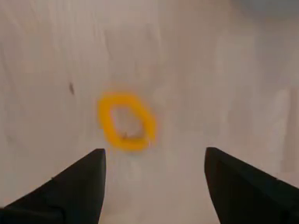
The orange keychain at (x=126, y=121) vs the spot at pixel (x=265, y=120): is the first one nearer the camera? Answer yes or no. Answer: yes
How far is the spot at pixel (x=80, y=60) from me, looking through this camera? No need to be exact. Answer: I'd estimate 20 cm.
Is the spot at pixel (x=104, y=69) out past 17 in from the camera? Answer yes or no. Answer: no
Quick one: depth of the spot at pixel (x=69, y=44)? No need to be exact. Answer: Approximately 20 cm.
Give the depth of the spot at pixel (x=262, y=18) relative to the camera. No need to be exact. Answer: Close to 24 cm.
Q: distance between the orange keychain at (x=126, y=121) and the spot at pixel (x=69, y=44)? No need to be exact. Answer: ~8 cm
